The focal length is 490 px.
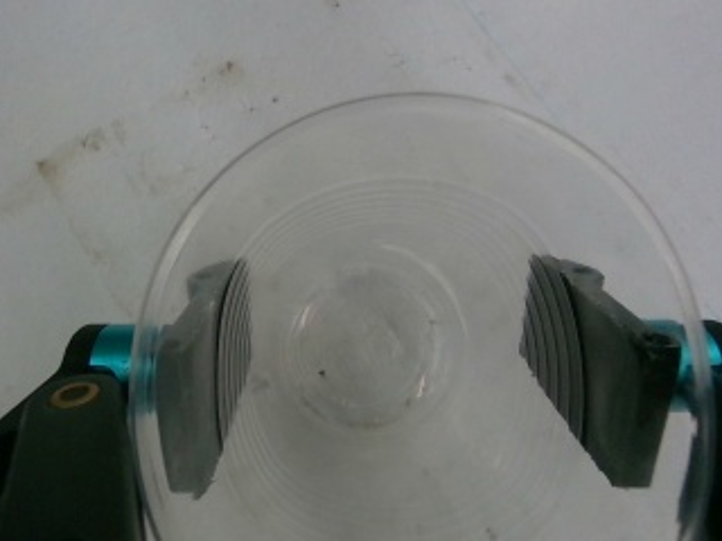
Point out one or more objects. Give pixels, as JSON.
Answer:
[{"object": "single clear plastic cup", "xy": [416, 327]}]

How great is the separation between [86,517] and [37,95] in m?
0.163

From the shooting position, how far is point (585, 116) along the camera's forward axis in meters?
0.178

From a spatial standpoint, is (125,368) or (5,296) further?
(5,296)

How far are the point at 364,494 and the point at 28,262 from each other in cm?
12.5

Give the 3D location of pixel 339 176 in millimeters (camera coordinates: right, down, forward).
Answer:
(-7, -31, 162)

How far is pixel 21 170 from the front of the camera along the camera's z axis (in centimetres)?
15.3

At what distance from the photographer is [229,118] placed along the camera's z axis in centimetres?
16.4

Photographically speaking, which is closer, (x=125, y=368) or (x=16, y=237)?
(x=125, y=368)

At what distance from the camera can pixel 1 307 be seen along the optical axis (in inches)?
5.65

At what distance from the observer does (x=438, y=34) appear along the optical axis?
7.07 inches

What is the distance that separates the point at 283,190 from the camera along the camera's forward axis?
159 mm

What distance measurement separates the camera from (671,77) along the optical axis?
18.5 centimetres

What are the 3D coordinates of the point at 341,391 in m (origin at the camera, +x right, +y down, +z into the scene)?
(-0.006, 0.037, 0.149)

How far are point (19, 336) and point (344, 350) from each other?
0.099 metres

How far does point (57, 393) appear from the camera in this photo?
0.211ft

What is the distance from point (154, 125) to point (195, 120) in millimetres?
14

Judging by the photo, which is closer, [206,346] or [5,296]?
[206,346]
